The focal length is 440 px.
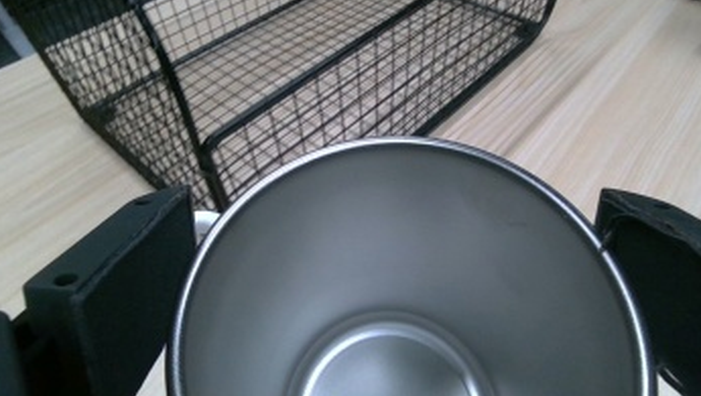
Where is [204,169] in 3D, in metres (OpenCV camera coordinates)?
(-0.056, -0.011, 0.169)

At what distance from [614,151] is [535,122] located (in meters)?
0.053

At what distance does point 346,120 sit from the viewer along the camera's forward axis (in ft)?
1.030

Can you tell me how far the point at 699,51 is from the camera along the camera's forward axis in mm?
354

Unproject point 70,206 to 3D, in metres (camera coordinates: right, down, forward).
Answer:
(-0.176, 0.005, 0.277)

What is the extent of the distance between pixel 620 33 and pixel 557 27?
53 mm

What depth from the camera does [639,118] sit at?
0.305m

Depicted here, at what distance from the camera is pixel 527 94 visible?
1.074ft

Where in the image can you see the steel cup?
[413, 297]

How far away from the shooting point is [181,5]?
43.8cm

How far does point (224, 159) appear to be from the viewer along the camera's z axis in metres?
0.294

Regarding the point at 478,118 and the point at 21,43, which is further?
the point at 21,43

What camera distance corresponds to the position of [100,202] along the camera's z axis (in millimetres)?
278

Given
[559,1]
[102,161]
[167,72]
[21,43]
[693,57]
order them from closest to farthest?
[167,72], [102,161], [693,57], [559,1], [21,43]

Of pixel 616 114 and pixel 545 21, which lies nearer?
pixel 616 114

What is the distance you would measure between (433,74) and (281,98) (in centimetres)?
20.2

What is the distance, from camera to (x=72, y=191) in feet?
0.932

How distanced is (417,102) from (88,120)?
0.239 metres
